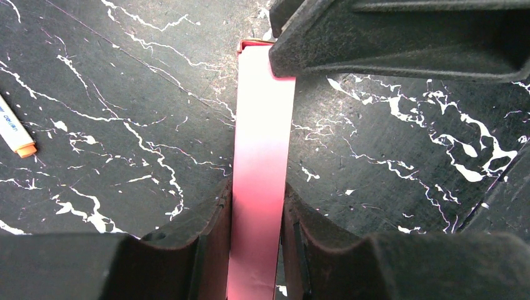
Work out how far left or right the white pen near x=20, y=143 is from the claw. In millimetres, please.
left by 162 millimetres

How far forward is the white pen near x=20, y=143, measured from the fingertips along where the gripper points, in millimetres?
40 millimetres

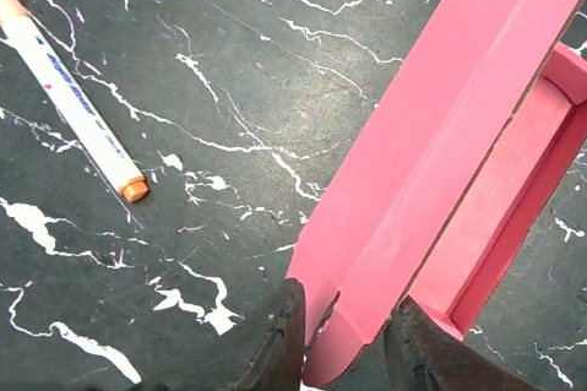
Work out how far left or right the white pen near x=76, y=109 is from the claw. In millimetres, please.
left by 115 millimetres

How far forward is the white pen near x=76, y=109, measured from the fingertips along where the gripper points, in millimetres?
103 millimetres

